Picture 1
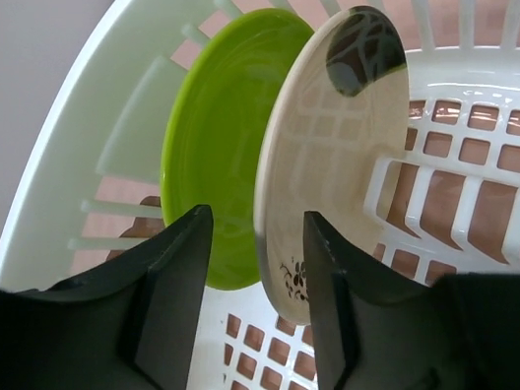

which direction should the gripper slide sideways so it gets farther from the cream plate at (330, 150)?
left
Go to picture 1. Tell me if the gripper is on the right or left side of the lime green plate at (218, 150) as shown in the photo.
right
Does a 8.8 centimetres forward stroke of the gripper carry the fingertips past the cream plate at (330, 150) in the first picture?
Yes
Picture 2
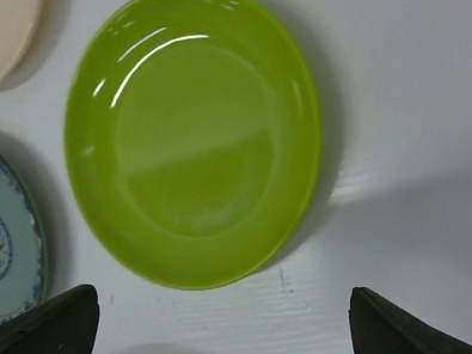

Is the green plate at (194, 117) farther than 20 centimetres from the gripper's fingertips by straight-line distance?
No
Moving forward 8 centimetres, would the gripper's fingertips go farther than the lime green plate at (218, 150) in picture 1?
Yes
